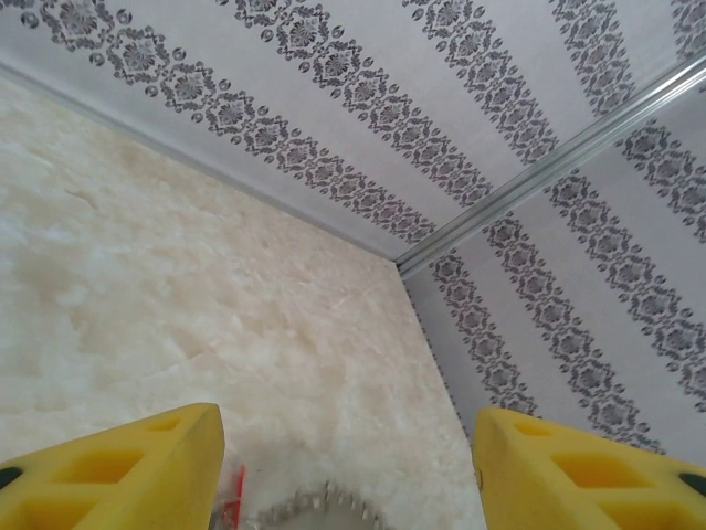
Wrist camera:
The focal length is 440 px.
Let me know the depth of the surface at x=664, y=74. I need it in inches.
28.2in.
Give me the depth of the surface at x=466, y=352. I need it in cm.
83.3cm.
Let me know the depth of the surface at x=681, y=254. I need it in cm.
66.3cm.
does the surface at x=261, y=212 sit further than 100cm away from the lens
No.
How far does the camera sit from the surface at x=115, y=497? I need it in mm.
57mm.
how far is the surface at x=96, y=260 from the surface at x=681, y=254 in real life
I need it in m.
0.778m.
